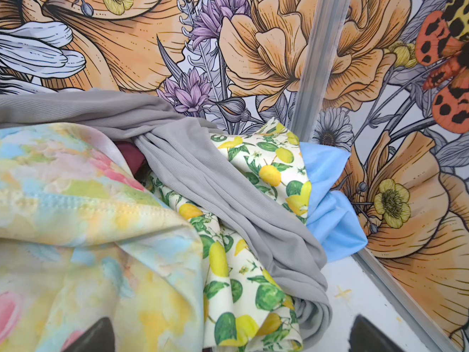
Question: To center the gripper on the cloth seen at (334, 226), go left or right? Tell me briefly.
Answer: Right, judging by the image.

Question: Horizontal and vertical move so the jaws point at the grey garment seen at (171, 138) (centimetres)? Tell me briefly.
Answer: Adjust 5.7 cm to the left and 2.8 cm up.

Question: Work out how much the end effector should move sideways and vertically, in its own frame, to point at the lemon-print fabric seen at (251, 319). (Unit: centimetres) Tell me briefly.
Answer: Shift 1.4 cm to the right and 5.0 cm down.

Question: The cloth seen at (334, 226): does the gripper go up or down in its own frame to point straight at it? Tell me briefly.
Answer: The gripper should go down.

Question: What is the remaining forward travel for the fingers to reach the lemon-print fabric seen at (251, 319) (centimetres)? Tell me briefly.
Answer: Roughly 4.2 cm.

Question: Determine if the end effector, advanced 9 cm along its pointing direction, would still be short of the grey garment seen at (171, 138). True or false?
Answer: true

